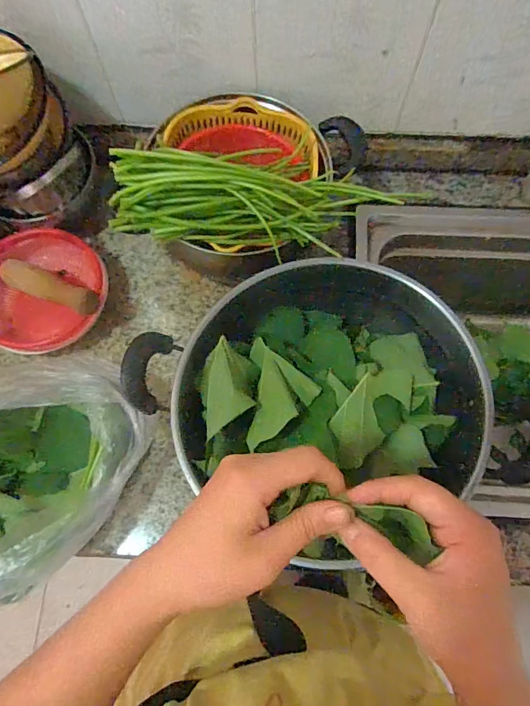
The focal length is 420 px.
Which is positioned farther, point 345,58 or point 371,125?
point 371,125

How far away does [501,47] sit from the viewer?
0.536 m

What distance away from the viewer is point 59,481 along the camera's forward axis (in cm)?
51.1

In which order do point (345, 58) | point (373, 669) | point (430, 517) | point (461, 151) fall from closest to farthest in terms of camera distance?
point (430, 517), point (373, 669), point (345, 58), point (461, 151)

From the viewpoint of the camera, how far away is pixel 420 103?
0.603m

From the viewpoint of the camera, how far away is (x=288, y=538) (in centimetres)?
21.7

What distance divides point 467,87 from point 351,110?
0.152 m

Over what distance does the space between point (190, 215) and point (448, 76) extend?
38.7 cm

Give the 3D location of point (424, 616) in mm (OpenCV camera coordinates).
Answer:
(82, 135, 202)

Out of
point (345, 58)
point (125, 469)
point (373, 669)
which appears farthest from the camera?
point (345, 58)

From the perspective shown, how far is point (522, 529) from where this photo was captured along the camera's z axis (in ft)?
1.623

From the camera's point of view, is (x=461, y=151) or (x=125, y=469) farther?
(x=461, y=151)

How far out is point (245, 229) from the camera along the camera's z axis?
0.506 m

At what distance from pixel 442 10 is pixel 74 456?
0.680 metres

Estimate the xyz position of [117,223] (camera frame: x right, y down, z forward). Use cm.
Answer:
(-16.7, -14.4, 48.3)

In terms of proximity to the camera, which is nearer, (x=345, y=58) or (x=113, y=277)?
(x=345, y=58)

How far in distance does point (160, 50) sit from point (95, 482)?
539mm

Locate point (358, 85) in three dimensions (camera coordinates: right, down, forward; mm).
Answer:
(122, -347, 575)

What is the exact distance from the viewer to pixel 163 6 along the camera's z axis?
511mm

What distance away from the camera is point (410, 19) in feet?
1.671

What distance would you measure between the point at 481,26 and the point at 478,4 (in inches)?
1.06

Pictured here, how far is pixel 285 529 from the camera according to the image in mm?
217

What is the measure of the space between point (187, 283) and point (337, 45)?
348 mm
